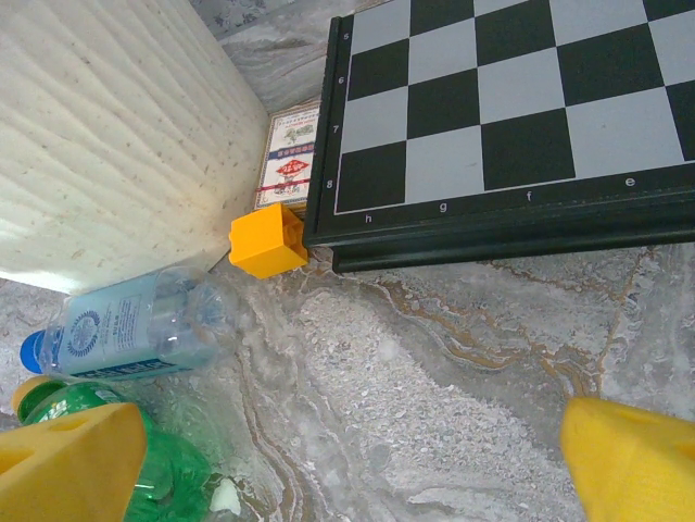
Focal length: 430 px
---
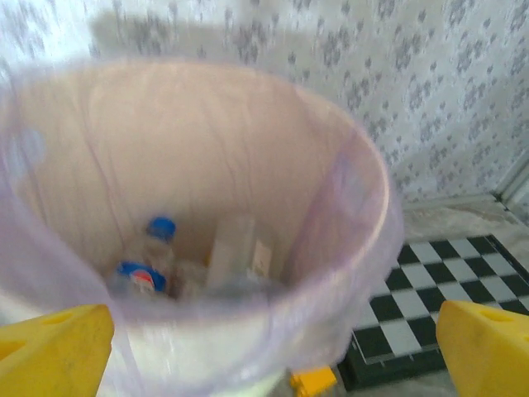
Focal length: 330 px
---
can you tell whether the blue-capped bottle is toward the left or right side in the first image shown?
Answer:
left
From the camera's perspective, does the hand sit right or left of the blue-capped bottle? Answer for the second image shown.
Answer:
right
